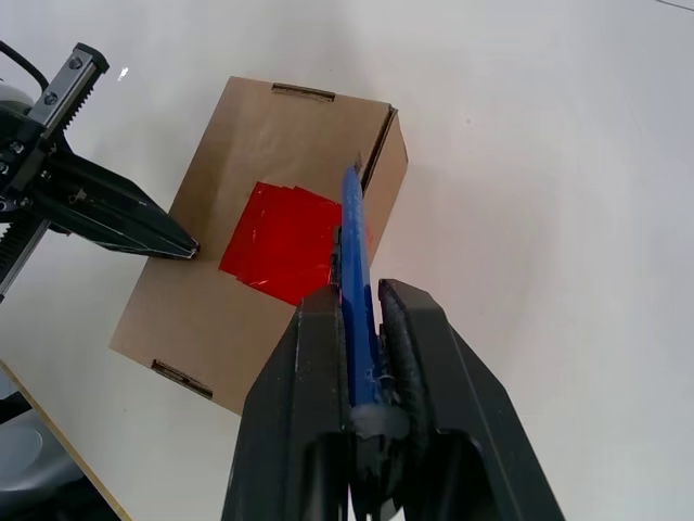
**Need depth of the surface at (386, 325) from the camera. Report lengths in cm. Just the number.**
8.0

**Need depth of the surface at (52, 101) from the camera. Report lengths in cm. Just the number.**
17.8

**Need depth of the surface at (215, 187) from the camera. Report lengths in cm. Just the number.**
18.8

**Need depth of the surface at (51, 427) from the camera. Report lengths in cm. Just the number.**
28.8

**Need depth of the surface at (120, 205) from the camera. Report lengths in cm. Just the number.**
17.7

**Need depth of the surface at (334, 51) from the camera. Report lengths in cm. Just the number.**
28.6

